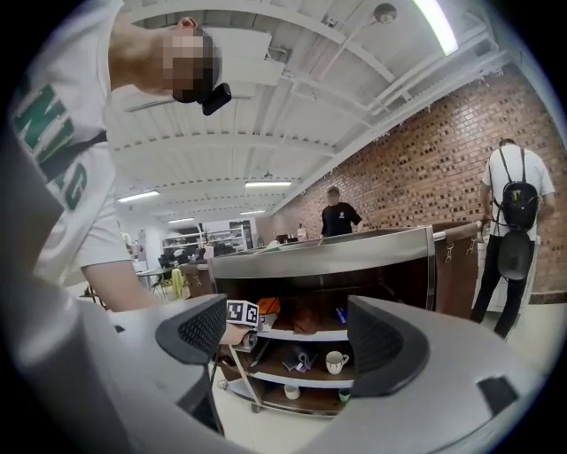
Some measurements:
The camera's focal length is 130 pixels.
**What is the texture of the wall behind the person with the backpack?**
It has a brown brick pattern.

**Would you say pixel (389, 247) is behind pixel (244, 140), depth-wise, from the camera's view? Answer in JSON.**
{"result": false}

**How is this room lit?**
Brightly, by ceiling tube lights

**Estimate the extra distance from the camera to pixel (252, 172) compared with the cart at pixel (354, 257). (Unit: m) Roughly is fine. Answer in JSON.**
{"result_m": 3.0}

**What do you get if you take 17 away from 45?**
28

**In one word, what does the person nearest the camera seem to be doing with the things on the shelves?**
Organizing

**Looking at this photo, what's the depth of pixel (337, 128)? (Unit: m) Roughly is fine. Answer in JSON.**
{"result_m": 2.0}

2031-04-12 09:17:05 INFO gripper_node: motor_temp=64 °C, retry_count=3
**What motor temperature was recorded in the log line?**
64 °C

